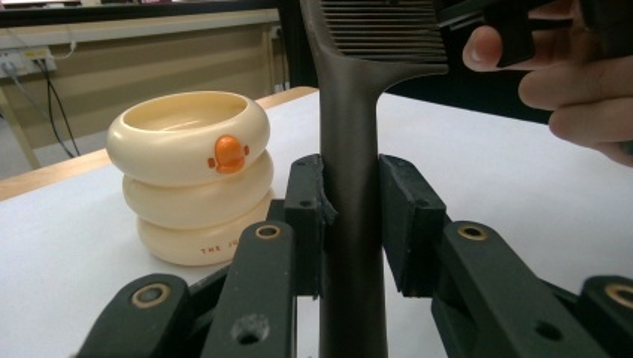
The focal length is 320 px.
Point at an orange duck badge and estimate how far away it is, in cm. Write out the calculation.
Pixel: (227, 154)
Edges: (229, 172), (232, 137)
Apparent size = √((232 − 229)² + (172 − 137)²) = 35 px
Physical size ≈ 2.0 cm
Distance from the camera = focal length × physical size ÷ apparent size = 320 × 2.0 ÷ 35 = 18.3 cm
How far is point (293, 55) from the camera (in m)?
1.506
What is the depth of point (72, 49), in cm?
116.9
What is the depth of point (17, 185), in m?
0.354
